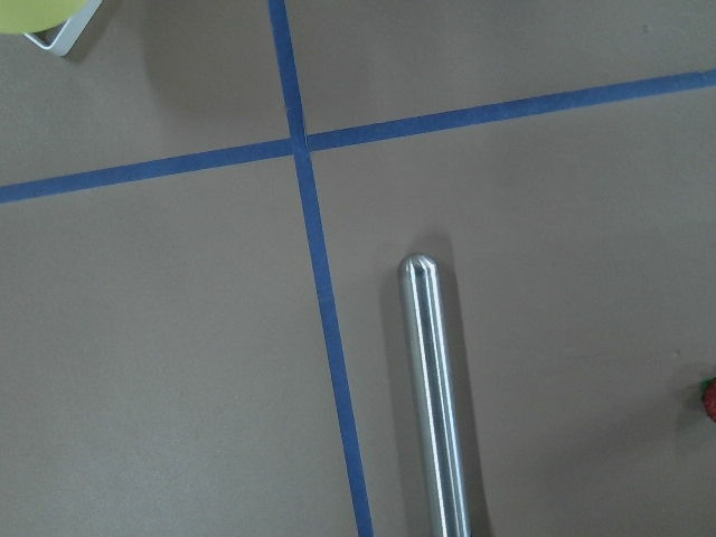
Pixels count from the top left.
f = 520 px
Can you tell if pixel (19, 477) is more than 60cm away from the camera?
no

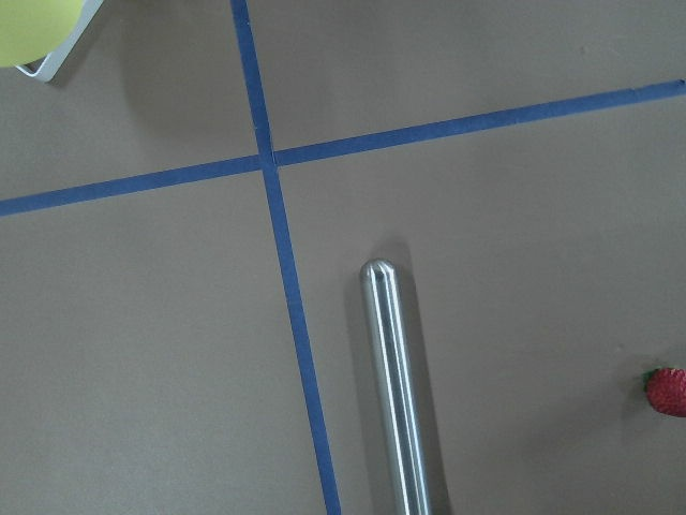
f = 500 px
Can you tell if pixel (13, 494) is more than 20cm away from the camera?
yes

